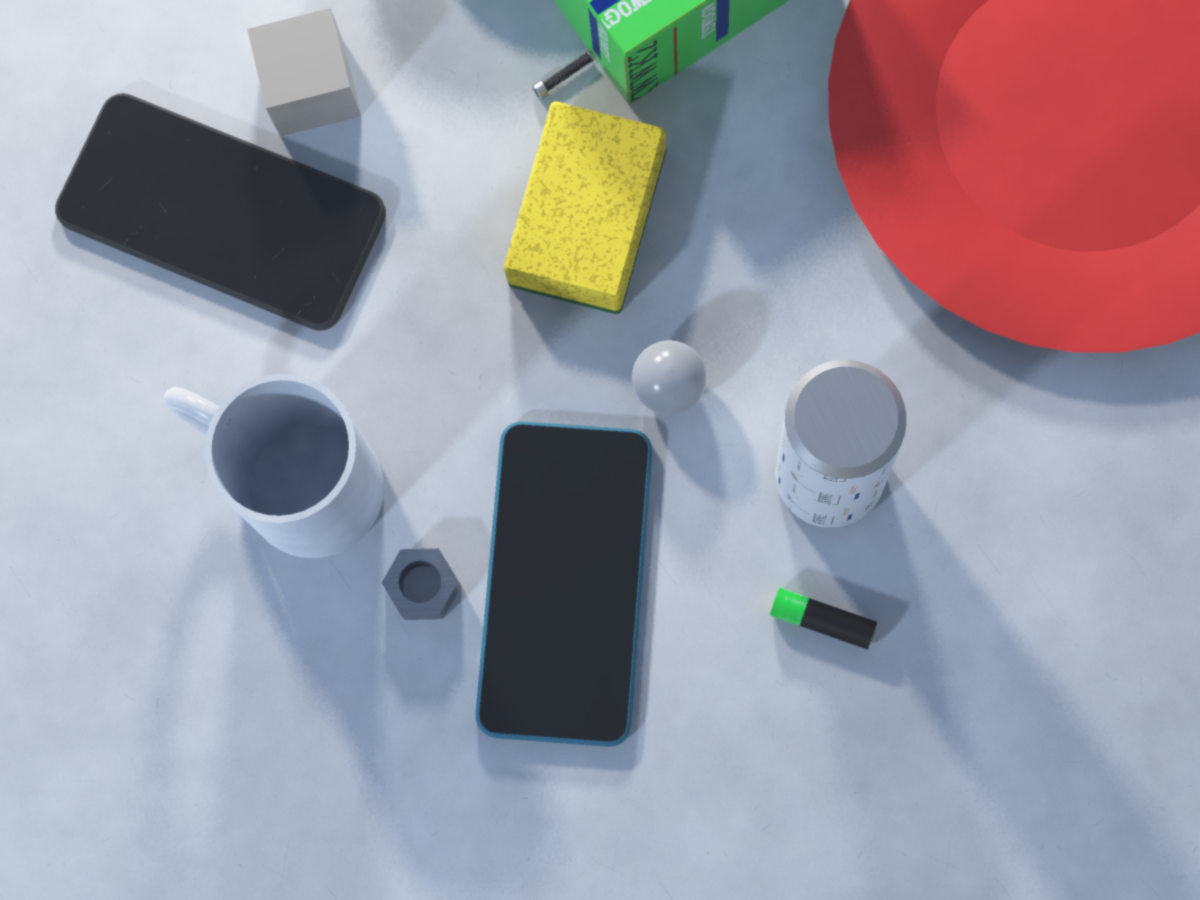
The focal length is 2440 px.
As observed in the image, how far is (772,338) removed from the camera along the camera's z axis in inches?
47.45

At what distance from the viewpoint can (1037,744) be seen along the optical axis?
1160mm

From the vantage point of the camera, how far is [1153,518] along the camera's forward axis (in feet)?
3.87

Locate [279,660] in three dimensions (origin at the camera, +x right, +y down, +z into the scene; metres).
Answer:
(-0.155, 0.102, 1.182)

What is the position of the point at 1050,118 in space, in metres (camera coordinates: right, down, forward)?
(0.225, -0.165, 1.218)

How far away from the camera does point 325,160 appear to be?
4.045ft

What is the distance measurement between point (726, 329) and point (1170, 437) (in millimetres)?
222

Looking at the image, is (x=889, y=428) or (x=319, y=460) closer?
(x=889, y=428)

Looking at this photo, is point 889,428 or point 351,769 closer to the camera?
point 889,428

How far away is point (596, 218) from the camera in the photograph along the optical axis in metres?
1.19

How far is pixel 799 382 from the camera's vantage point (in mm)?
1066

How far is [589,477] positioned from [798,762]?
0.17 metres

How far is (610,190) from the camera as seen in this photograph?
1.19 metres

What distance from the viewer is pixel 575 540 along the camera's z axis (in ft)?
3.87

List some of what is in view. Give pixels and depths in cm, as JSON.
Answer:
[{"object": "ball", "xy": [669, 377], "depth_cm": 116.6}, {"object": "bolt", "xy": [560, 76], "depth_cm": 123.0}]

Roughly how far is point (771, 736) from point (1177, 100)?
377 millimetres

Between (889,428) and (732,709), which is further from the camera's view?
(732,709)

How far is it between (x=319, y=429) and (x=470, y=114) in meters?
0.18
